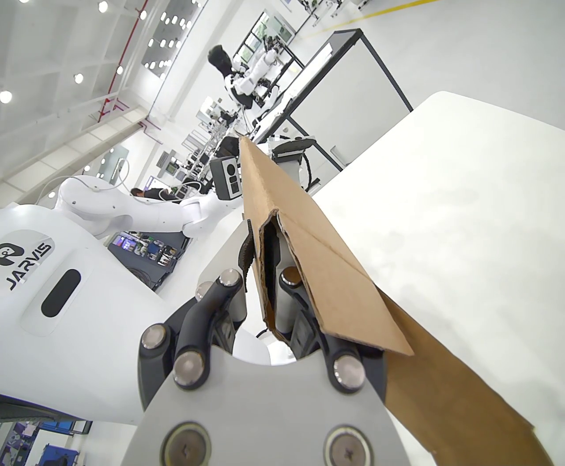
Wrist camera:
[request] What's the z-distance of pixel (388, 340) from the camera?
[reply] 7 cm
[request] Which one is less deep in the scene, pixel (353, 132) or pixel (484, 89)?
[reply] pixel (353, 132)
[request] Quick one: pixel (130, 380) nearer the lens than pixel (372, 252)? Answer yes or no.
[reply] yes
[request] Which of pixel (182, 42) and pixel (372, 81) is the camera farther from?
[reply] pixel (182, 42)
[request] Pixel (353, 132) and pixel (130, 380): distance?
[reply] 102 cm
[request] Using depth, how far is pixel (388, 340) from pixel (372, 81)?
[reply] 97 cm
